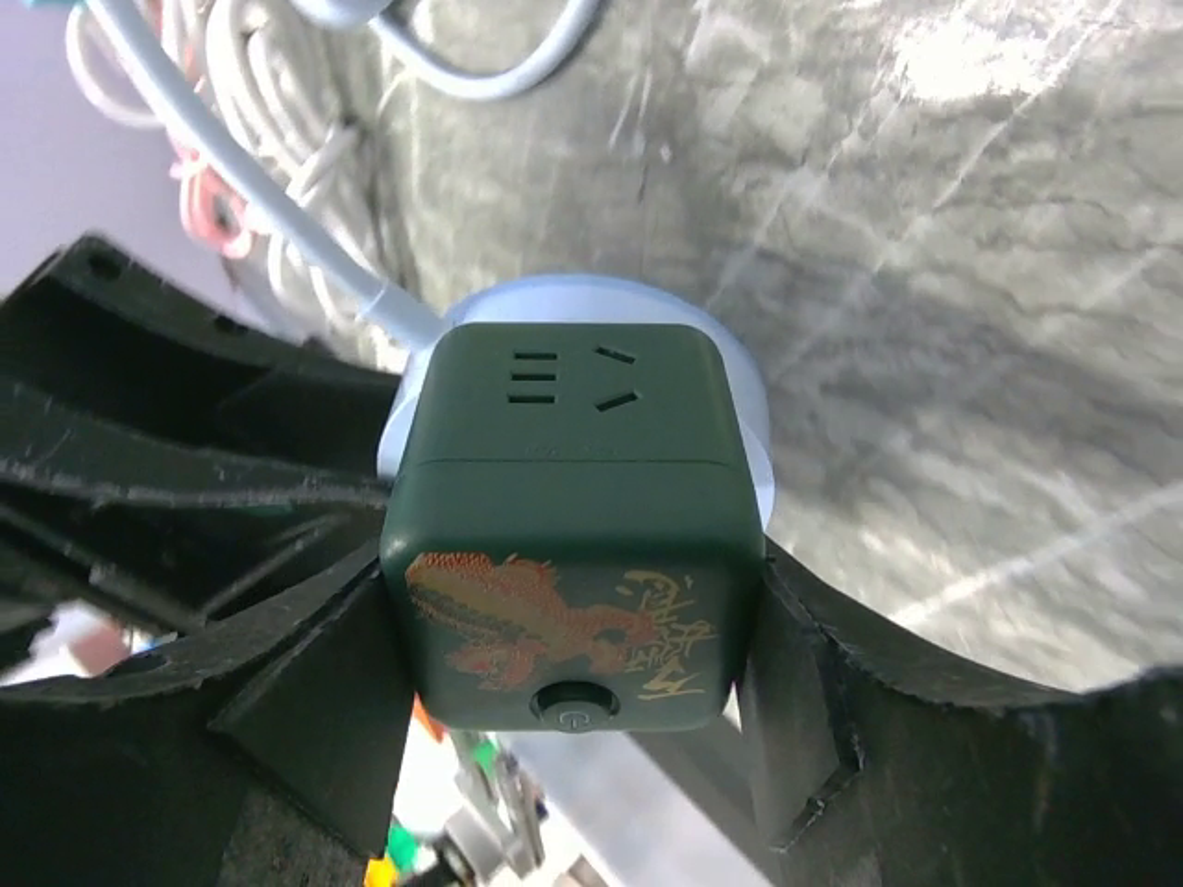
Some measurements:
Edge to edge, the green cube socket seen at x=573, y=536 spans 0.053 m.
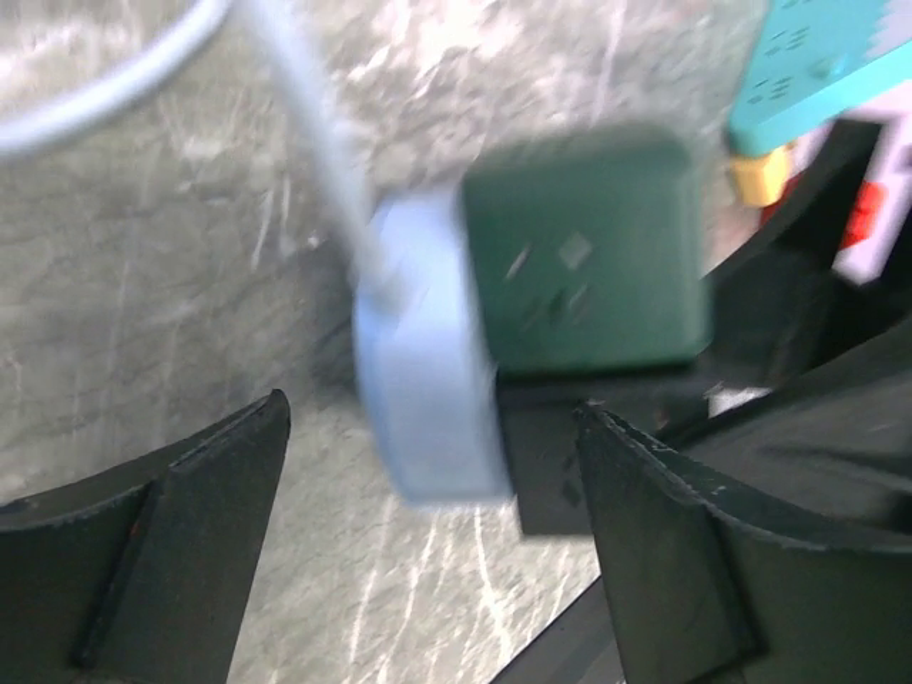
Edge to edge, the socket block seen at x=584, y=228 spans 0.054 m.
